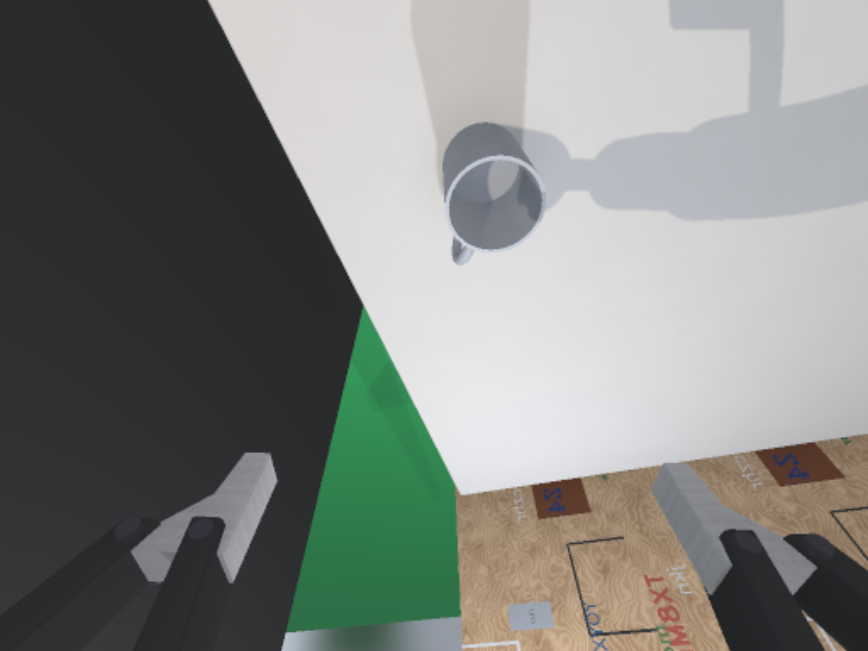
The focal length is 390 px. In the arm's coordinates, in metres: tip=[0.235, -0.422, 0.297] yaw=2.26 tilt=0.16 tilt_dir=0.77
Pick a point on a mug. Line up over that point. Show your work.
Mug: at (490, 192)
Going straight down, the gripper lands at: (442, 142)
Offset right in the picture ≈ 0.050 m
Offset up in the picture ≈ -0.046 m
Picture right, in the arm's axes = (cos(yaw), sin(yaw)) = (cos(2.26), sin(2.26)) = (-0.636, 0.772)
Picture up, in the arm's axes = (-sin(yaw), cos(yaw)) = (-0.772, -0.636)
Move = offset right × picture right + offset up × picture up = 0.050 × (-0.636, 0.772) + (-0.046) × (-0.772, -0.636) = (0.004, 0.068) m
Target = tip + move = (0.235, -0.422) + (0.004, 0.068) = (0.239, -0.354) m
Length of the move = √(0.004² + 0.068²) = 0.068 m
Already lined up (within 0.02 m)? 0.068 ≥ 0.02, so no
